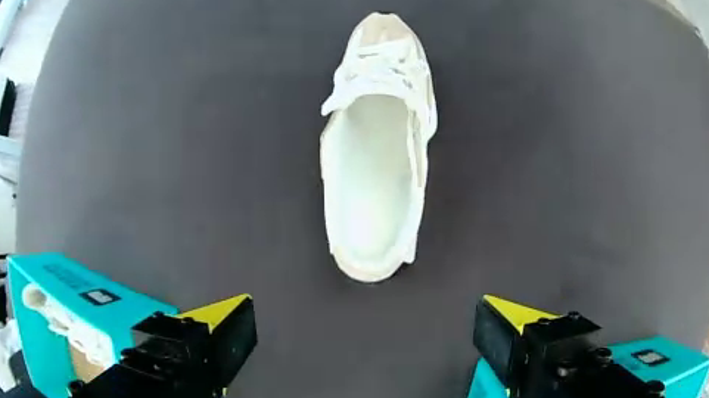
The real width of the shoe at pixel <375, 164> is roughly 8.7 cm.
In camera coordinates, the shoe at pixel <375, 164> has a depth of 26.3 cm.
